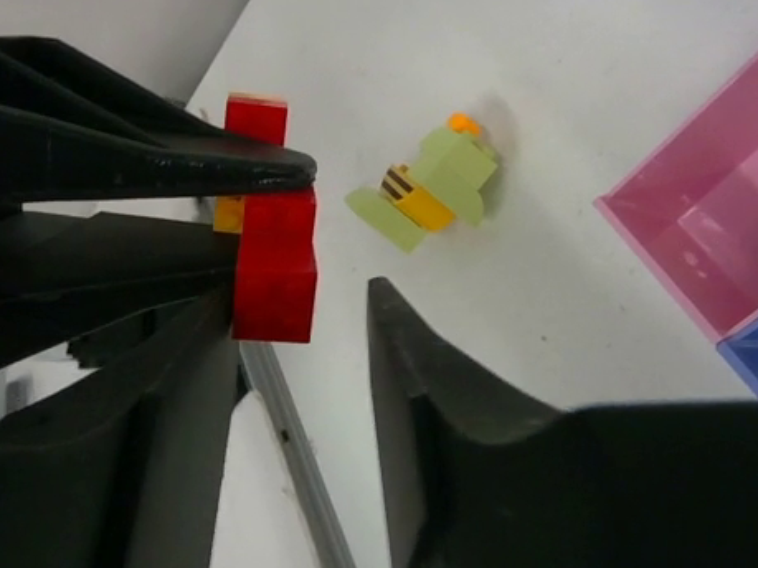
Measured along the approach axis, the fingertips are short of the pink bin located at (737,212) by 0.109m.
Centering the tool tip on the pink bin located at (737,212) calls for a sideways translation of 0.196m to the right.
